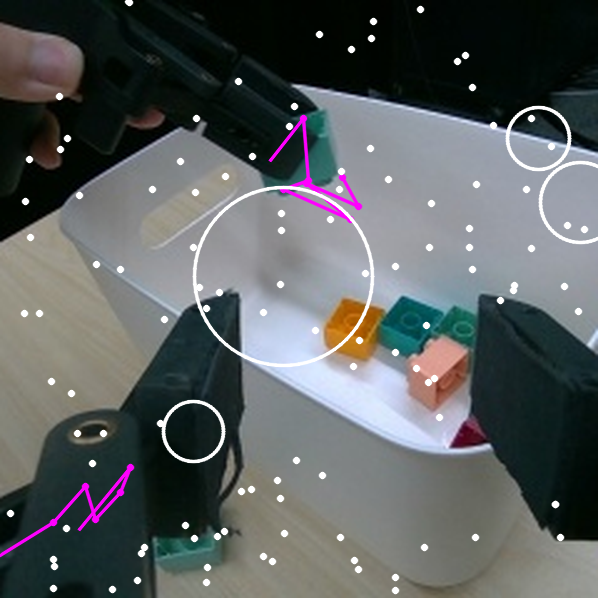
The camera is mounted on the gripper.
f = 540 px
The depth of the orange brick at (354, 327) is 36.1 centimetres.
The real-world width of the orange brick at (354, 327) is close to 3.4 centimetres.
